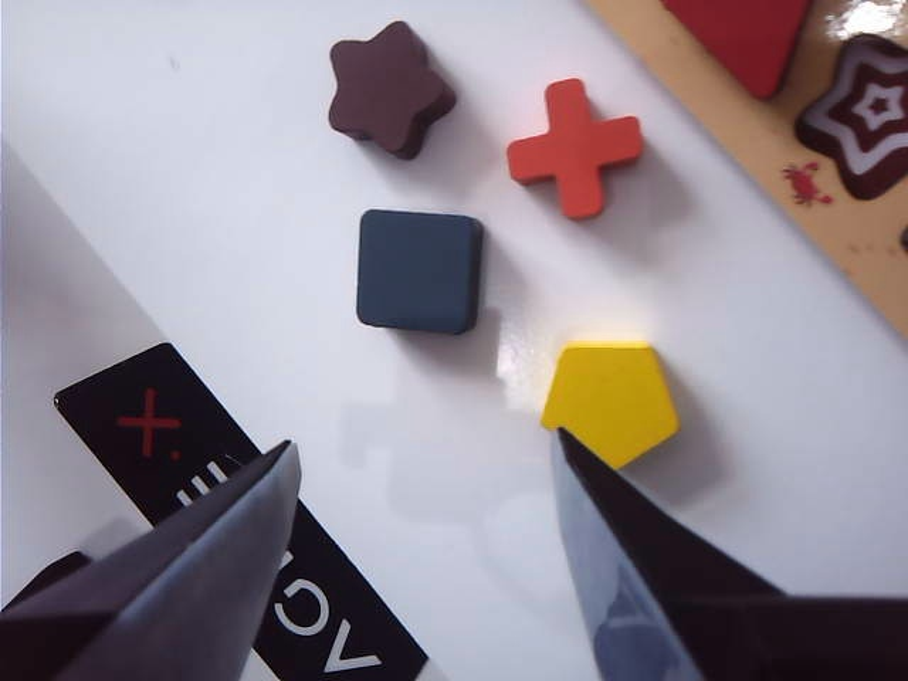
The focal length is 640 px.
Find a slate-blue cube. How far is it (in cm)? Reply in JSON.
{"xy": [420, 258], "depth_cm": 18.6}
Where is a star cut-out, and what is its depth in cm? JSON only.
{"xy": [389, 98], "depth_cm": 18.2}
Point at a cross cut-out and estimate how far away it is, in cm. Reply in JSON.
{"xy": [578, 145], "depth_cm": 17.2}
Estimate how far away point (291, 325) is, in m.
0.21
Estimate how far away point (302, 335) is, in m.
0.21
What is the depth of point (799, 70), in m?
0.15
